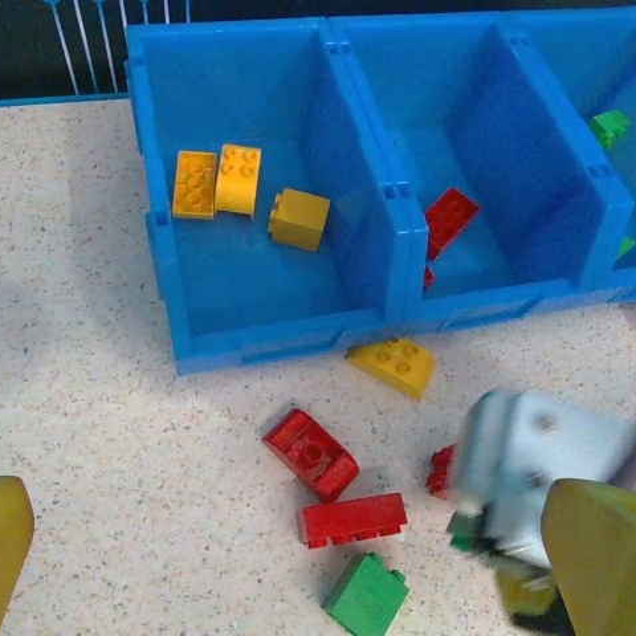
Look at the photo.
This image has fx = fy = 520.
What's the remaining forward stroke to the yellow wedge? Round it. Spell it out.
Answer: twenty-five centimetres
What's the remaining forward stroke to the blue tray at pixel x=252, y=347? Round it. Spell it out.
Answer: twenty-two centimetres
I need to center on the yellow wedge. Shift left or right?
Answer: right
